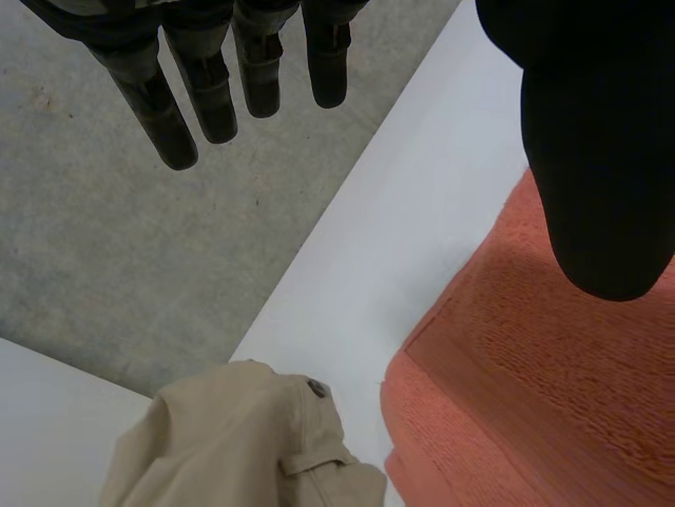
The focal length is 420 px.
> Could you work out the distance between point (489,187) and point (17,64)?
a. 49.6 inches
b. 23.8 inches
b
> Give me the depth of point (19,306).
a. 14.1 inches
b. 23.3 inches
b
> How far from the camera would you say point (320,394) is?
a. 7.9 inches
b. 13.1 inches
b
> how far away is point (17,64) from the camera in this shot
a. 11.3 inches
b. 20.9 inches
b
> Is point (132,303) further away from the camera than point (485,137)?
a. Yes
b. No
a
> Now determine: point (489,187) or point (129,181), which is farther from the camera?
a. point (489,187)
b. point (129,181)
b
